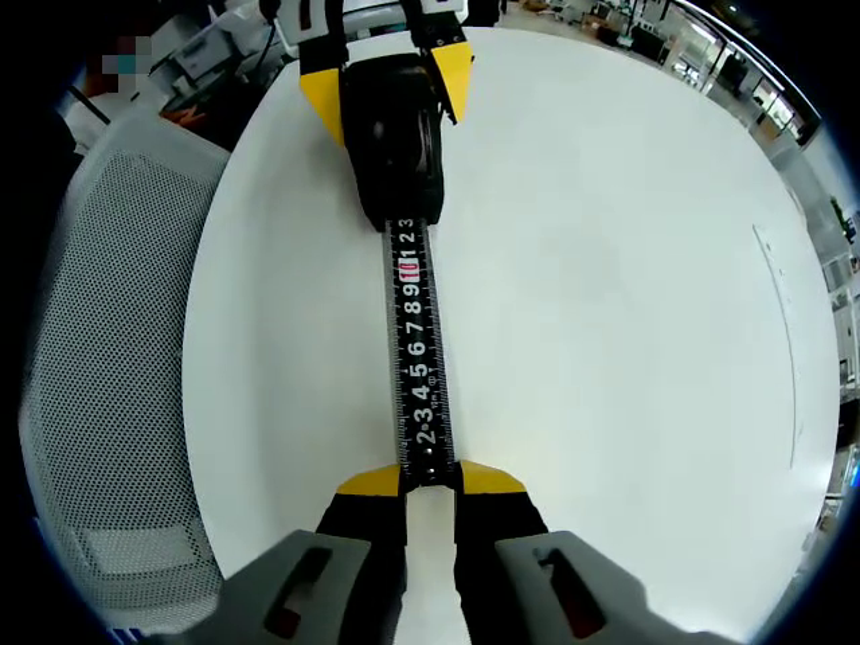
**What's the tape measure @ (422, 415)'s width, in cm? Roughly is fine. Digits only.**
2

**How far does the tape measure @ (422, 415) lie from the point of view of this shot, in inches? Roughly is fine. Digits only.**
5

